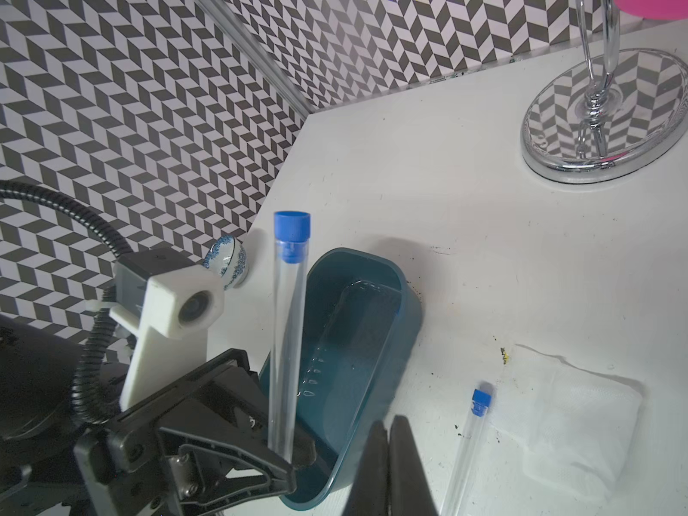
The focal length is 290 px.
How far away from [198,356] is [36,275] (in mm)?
525

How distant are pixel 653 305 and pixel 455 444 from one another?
0.640ft

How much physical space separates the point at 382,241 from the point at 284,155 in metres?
0.464

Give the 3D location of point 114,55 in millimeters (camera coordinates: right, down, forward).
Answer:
(-391, -323, 546)

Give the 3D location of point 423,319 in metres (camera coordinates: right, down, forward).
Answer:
(0.093, 0.066, 0.322)

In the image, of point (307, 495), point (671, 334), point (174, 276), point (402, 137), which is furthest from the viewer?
point (402, 137)

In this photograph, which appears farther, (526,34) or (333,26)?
(333,26)

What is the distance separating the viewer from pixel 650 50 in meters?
0.279

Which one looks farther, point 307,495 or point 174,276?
point 307,495

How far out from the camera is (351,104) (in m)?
0.658

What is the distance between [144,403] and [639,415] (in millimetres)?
329

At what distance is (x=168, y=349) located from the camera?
17.9cm

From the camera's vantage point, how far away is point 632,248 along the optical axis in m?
0.229

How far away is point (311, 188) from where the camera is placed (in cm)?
60.2

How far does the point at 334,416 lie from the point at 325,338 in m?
0.094

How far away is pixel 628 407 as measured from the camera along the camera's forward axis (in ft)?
0.623

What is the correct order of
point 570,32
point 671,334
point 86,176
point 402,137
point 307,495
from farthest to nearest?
point 86,176 → point 402,137 → point 570,32 → point 307,495 → point 671,334

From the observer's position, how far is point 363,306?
1.246 feet

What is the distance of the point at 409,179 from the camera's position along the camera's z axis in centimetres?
43.6

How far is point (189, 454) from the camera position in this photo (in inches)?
6.66

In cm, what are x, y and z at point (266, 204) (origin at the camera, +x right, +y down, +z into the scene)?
(-17.2, -11.3, 68.5)

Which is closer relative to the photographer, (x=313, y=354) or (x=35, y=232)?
(x=313, y=354)

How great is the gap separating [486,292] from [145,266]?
28.7cm
